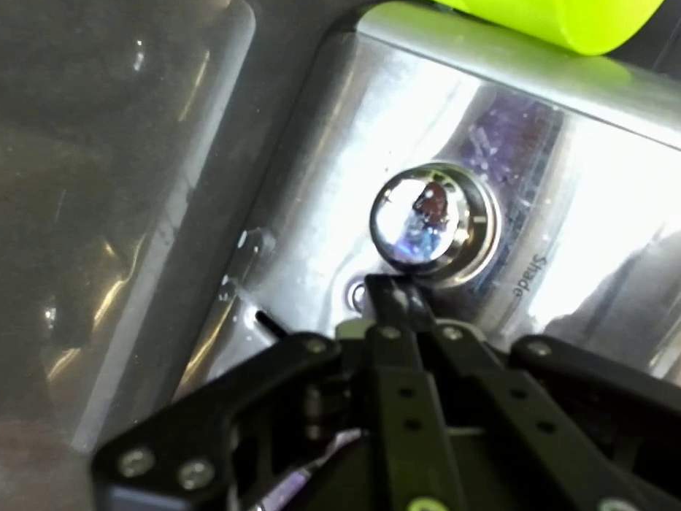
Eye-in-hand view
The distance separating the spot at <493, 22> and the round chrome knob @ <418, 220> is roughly 7.1 cm.
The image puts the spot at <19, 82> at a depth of 16.7 cm.
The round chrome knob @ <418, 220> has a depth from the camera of 16.7 cm.
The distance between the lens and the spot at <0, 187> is 17.8 cm.
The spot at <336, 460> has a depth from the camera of 9.0 cm.
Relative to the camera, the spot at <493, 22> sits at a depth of 18.0 cm.
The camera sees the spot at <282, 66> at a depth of 22.7 cm.
